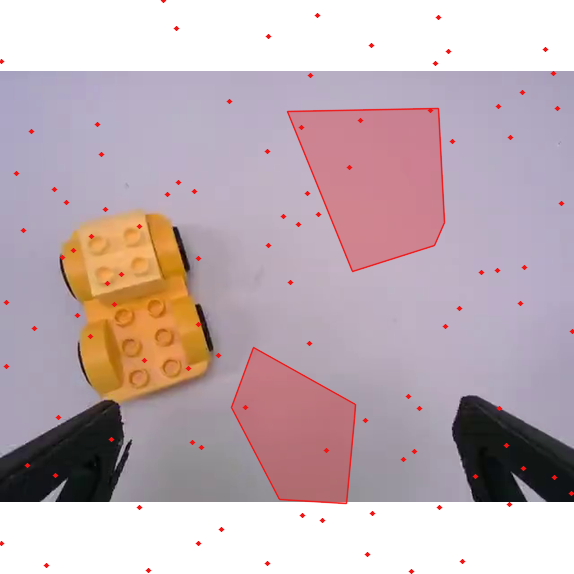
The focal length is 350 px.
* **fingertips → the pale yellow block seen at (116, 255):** 0.123 m.
